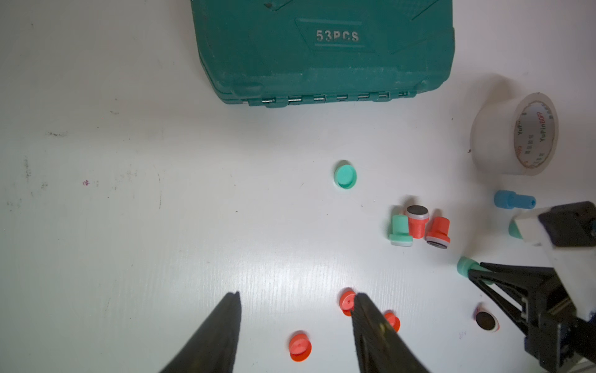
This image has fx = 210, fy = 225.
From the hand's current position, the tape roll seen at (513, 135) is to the right.
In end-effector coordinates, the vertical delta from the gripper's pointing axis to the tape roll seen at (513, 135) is 0.025 metres up.
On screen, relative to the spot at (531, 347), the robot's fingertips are higher.
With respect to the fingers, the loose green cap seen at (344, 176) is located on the right.
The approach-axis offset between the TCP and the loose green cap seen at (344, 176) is 0.159 metres.
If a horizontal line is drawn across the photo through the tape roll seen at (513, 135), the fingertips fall below it.
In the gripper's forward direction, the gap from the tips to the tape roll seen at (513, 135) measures 0.191 metres.
